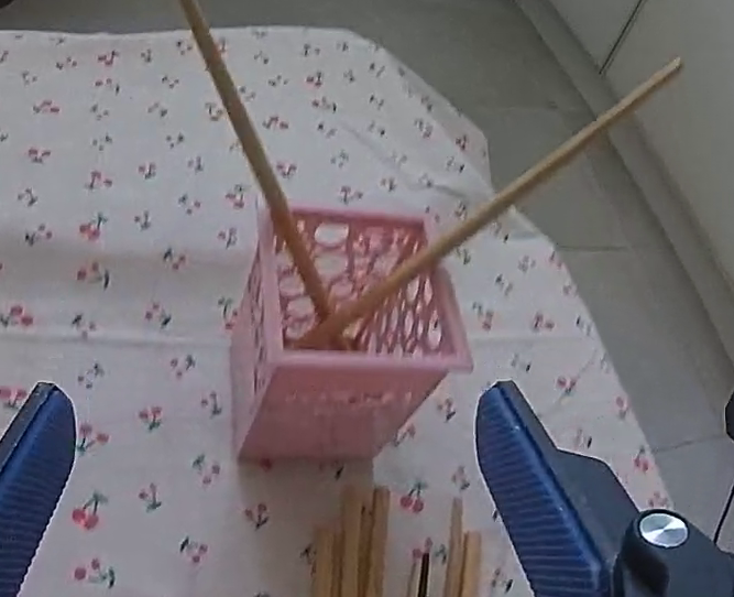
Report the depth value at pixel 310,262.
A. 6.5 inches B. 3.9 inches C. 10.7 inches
C
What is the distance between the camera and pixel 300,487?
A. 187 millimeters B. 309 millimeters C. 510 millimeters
B
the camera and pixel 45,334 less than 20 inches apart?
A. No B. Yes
B
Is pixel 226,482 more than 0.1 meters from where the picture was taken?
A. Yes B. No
A
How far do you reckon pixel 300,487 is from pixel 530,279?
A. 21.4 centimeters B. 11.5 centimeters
A
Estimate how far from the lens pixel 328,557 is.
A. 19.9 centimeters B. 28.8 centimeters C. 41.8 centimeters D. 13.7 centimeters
B
